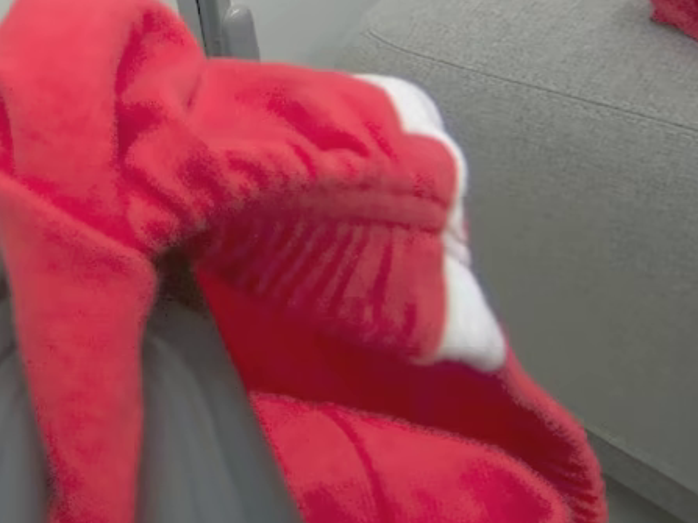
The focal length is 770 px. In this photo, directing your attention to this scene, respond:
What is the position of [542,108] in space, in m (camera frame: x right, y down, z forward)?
(0.107, -0.089, 0.476)

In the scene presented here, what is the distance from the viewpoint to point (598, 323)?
508 millimetres

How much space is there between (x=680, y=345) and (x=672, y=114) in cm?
12.3

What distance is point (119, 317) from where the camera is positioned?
70 mm

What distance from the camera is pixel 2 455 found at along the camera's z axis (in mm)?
62

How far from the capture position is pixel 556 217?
1.598 feet

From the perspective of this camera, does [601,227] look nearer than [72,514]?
No

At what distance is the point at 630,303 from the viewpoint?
48.5 centimetres

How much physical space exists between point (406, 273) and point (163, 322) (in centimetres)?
2.8

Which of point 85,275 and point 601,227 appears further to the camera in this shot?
point 601,227

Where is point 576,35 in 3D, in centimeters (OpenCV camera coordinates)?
(13.0, -13.3, 48.6)

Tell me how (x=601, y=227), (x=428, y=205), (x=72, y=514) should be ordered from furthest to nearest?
(x=601, y=227) > (x=428, y=205) > (x=72, y=514)

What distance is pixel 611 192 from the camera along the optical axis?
1.510ft

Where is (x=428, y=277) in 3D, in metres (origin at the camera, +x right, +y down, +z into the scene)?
(0.008, 0.001, 0.092)

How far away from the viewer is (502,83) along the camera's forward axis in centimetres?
49.1

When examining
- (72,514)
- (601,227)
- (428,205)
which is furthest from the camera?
(601,227)

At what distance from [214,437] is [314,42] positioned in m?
0.915

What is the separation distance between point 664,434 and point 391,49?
0.281 metres

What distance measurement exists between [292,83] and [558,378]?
1.623ft

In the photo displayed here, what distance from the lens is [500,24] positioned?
0.510 m

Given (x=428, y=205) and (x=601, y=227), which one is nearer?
(x=428, y=205)

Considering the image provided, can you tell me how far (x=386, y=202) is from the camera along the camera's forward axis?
0.088 metres
